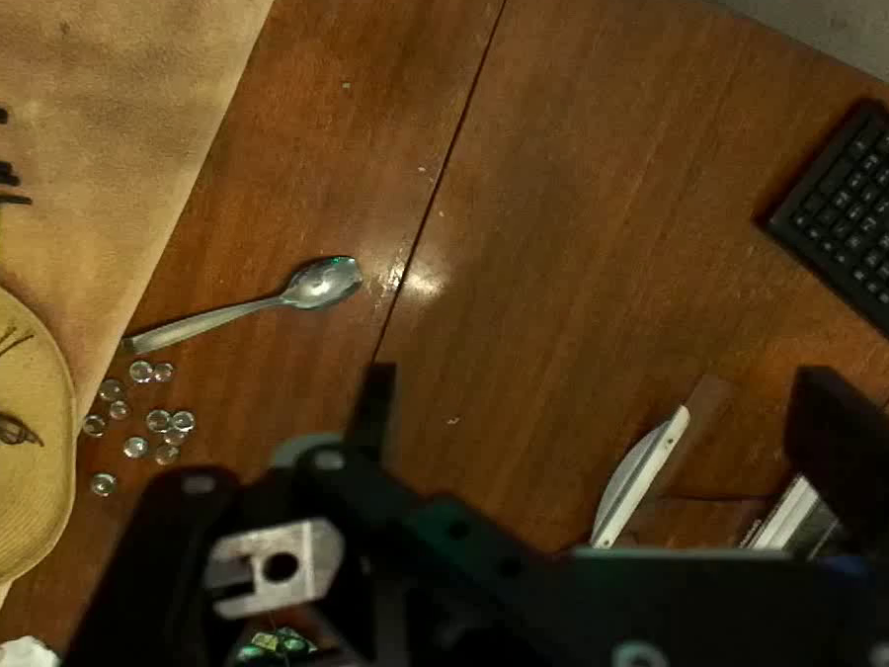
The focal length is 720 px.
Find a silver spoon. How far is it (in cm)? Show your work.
Position in the image: (324, 283)
Edges: (123, 349), (360, 270)
Size in the image = sqrt((360 - 123)^2 + (349 - 270)^2) = 250 px
Actual size ≈ 20.7 cm
Distance = focal length * actual size / size in the image = 720 * 20.7 / 250 = 59.6 cm
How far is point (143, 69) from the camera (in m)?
0.532
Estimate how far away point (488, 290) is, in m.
0.630
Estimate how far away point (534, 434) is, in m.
0.683
